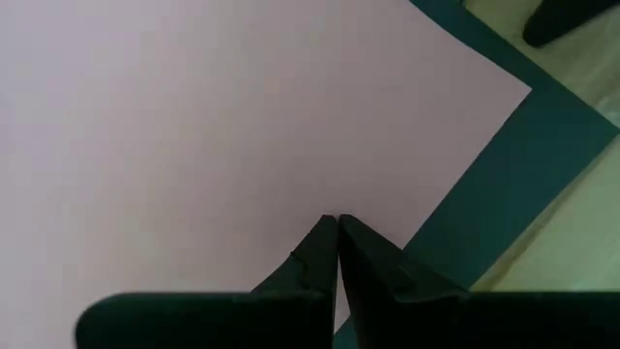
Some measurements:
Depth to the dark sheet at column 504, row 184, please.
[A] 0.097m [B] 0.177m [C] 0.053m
[A]
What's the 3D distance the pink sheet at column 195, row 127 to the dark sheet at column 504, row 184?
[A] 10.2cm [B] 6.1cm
[A]
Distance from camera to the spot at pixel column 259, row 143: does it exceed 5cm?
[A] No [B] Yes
[B]
